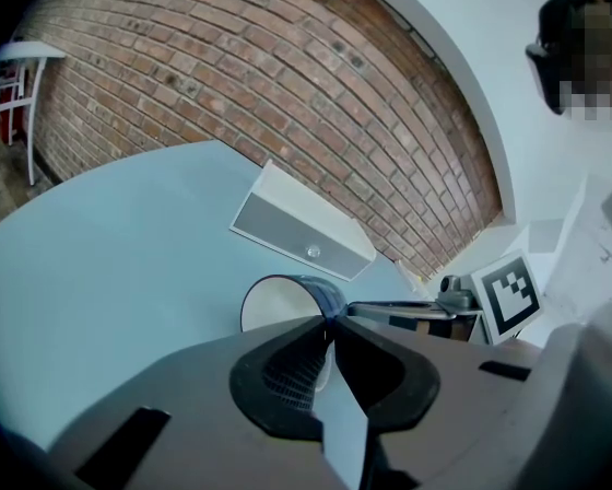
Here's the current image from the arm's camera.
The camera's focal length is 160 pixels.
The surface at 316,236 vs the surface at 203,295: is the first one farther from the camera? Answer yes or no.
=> yes
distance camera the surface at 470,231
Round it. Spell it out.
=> sixty-four centimetres
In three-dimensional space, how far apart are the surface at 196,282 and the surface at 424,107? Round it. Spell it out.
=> seventy-two centimetres
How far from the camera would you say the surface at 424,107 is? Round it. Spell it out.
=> thirty-six centimetres
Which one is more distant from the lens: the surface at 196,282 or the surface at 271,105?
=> the surface at 271,105
